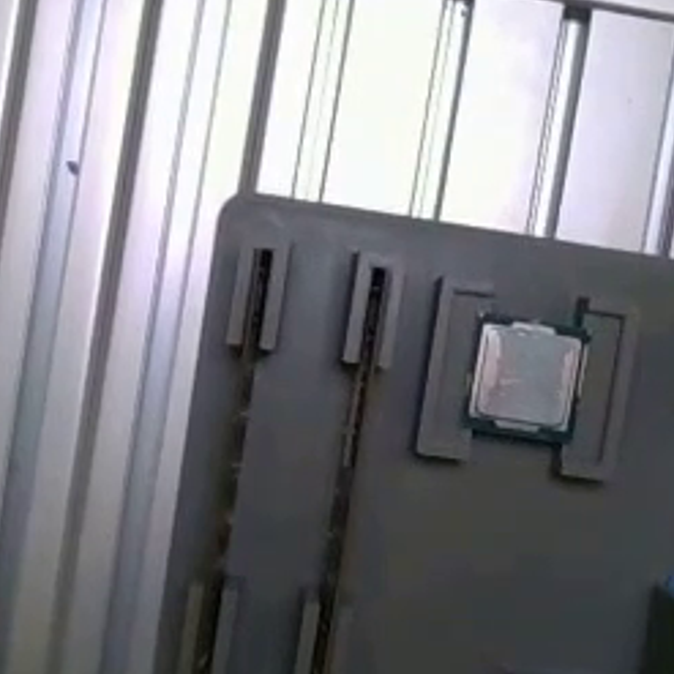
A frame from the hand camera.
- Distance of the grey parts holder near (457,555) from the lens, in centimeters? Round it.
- It's about 35 cm away.
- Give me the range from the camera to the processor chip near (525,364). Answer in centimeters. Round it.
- That's 34 cm.
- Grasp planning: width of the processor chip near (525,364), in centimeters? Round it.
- Around 3 cm, I'd say.
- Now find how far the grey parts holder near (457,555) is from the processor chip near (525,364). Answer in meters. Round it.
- roughly 0.07 m
